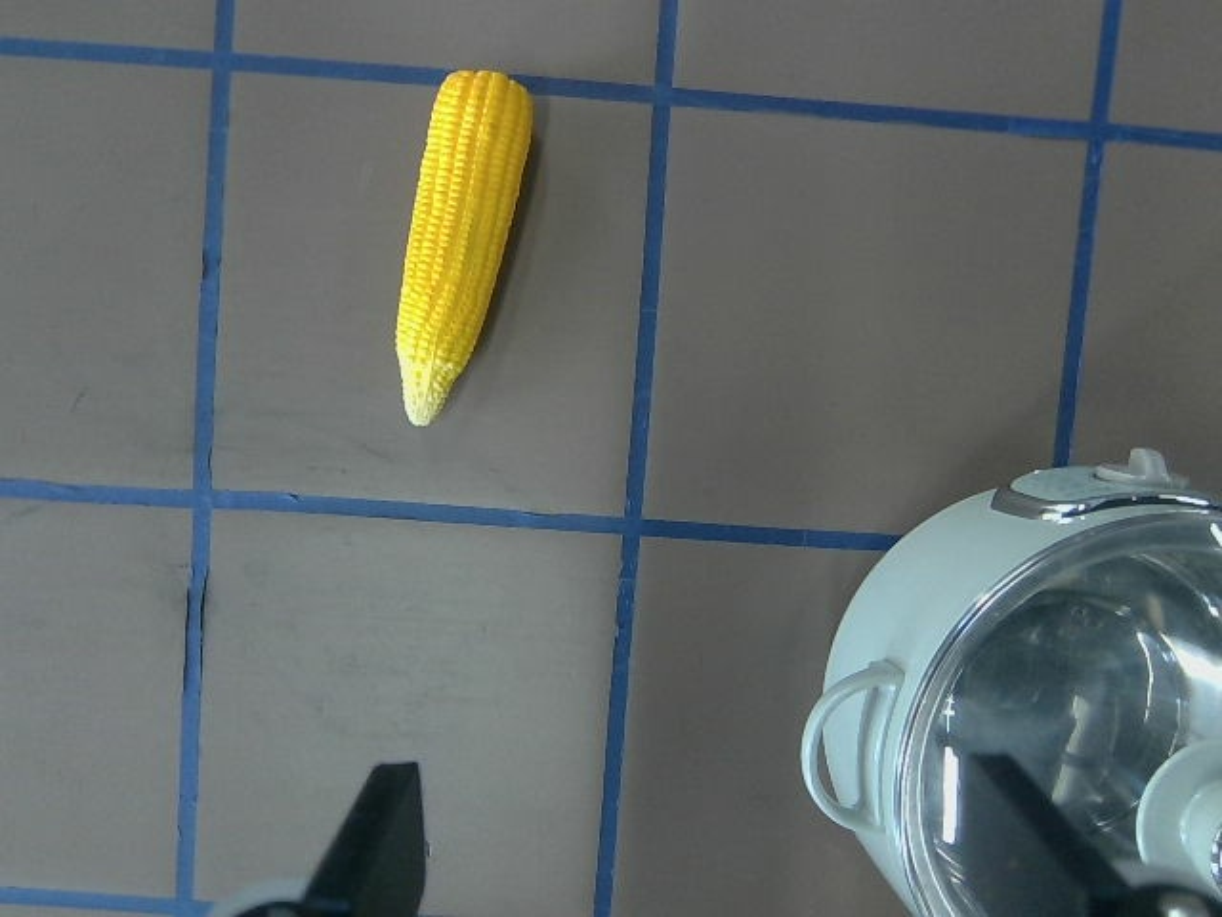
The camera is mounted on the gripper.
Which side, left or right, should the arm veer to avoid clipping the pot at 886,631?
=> Left
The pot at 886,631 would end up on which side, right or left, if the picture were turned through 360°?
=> Right
